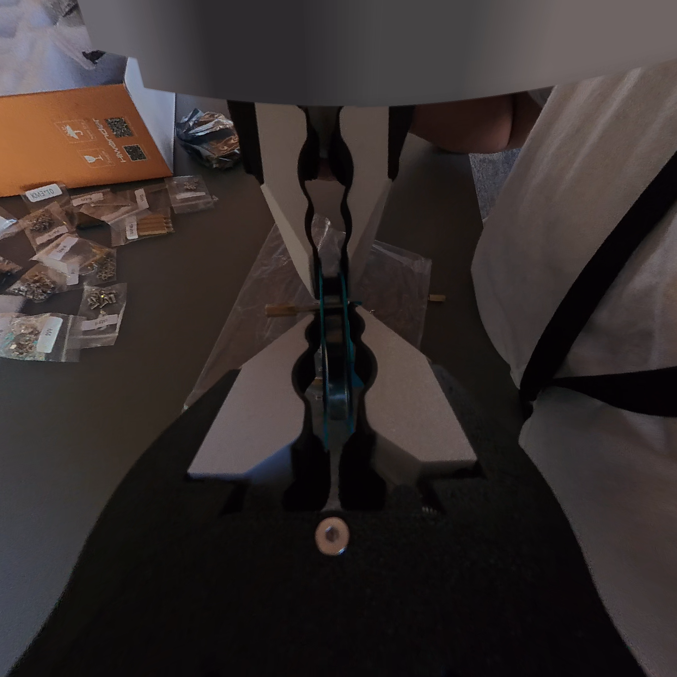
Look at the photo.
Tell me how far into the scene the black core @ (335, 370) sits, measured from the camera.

around 13.7 cm

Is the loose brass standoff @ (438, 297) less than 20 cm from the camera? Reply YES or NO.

NO

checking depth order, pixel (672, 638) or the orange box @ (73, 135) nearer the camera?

pixel (672, 638)

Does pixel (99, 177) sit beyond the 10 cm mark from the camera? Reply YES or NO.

YES

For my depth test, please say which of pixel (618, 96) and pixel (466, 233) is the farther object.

pixel (466, 233)

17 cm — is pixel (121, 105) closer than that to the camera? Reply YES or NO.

NO

